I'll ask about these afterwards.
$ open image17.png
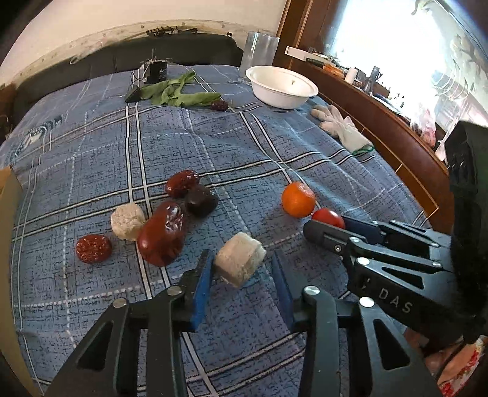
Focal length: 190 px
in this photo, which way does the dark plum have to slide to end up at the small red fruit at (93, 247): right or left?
left
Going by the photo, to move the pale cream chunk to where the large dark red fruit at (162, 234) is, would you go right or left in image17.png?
left
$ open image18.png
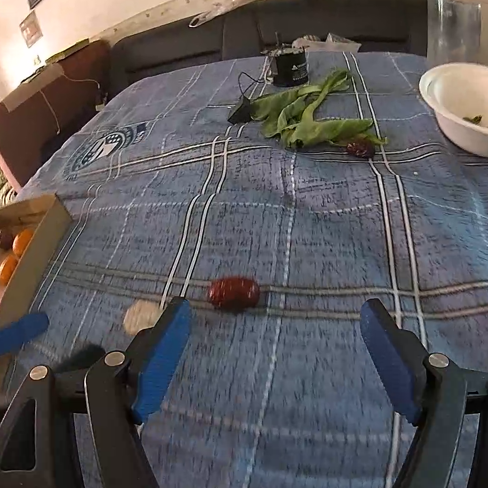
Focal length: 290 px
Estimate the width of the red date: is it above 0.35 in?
Yes.
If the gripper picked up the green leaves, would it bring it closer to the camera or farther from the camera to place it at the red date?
closer
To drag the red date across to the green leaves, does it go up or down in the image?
up
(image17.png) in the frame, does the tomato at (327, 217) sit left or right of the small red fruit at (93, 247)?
right
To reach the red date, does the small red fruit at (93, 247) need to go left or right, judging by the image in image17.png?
right
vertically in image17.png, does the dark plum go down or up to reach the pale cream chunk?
down
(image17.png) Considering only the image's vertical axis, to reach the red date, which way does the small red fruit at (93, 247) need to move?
up
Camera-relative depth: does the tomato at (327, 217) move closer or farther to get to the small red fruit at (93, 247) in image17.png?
closer
